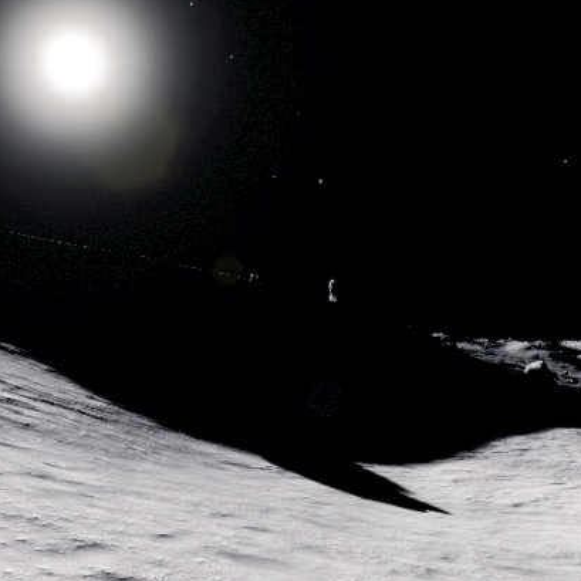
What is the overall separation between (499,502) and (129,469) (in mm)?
14435

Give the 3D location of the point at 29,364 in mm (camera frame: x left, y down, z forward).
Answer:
(15504, 4533, 25850)

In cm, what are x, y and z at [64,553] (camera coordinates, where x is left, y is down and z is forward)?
(283, 331, 529)

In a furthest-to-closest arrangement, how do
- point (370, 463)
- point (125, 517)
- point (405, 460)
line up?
point (405, 460), point (370, 463), point (125, 517)

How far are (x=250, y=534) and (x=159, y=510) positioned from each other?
6.08ft

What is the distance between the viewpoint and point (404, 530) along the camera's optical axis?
11370 mm

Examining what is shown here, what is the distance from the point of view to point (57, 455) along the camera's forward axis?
453 inches

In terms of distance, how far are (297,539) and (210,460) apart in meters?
9.67

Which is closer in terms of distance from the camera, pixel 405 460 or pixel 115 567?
pixel 115 567

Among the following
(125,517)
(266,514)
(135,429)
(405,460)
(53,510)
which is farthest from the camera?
(405,460)

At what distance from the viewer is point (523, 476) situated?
2321 centimetres

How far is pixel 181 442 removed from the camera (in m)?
19.6

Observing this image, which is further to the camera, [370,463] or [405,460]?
[405,460]

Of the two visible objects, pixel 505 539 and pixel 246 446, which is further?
pixel 246 446

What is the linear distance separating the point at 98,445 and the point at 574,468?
25036mm

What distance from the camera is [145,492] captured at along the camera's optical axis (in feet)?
32.5

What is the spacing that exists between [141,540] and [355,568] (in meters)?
3.57

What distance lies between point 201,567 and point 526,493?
61.0ft

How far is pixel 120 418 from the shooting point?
2059cm

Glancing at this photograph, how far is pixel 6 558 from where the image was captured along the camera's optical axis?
15.7ft

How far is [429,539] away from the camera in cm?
1070

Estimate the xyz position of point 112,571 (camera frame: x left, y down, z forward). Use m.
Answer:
(2.13, 3.38, 5.06)

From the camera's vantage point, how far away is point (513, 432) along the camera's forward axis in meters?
36.2
